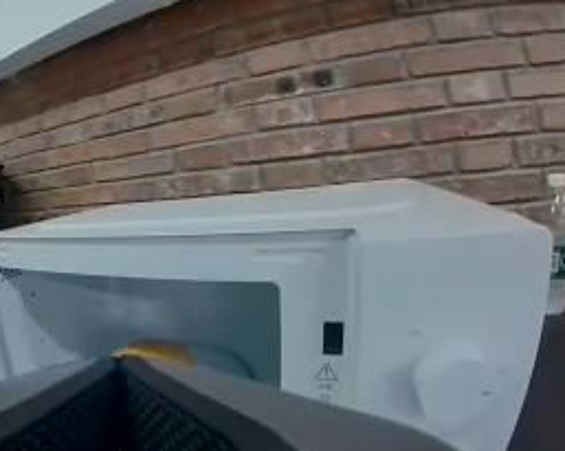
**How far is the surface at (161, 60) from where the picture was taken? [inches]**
25.5 in

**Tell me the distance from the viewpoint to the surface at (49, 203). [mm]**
761 mm

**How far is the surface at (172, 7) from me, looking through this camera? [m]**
0.616 m

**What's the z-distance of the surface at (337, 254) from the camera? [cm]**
19.7 cm

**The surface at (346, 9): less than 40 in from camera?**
Yes

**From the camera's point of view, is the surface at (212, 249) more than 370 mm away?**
No

